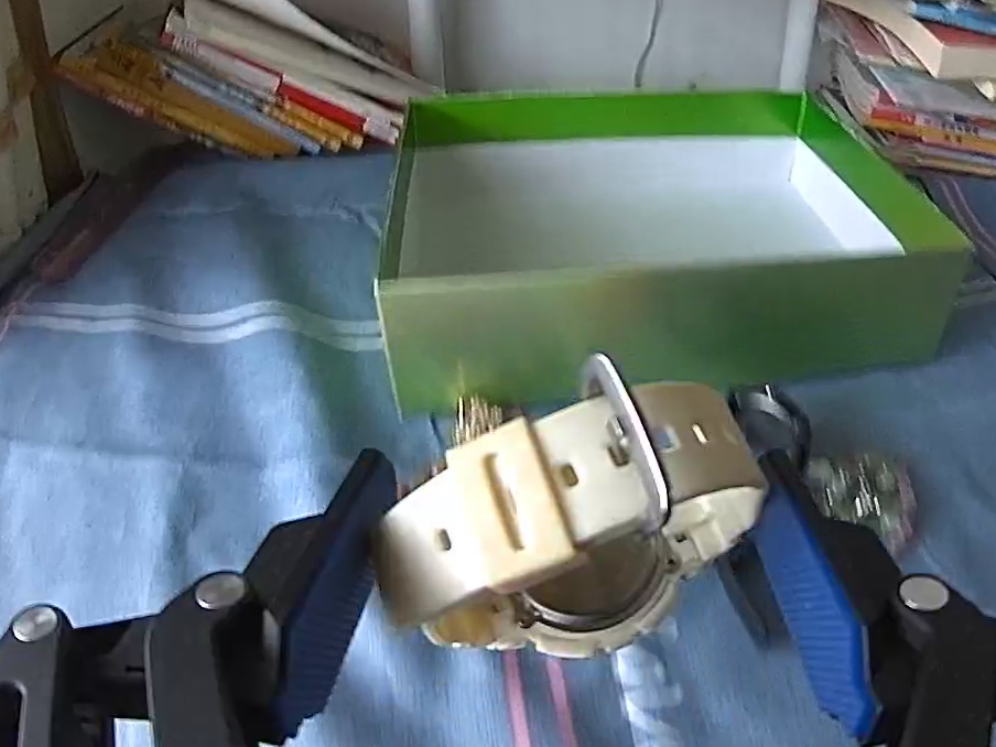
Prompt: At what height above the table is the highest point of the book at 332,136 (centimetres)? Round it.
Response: Roughly 9 centimeters.

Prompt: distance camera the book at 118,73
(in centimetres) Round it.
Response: Roughly 44 centimeters.

